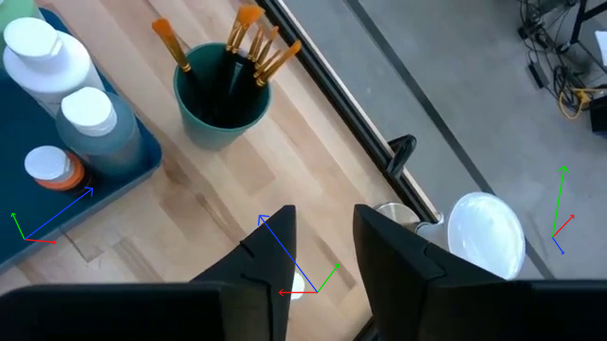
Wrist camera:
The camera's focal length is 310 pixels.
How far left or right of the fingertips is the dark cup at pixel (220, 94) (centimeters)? 9.7 left
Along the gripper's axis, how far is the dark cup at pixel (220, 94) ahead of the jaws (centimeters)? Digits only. 23.4
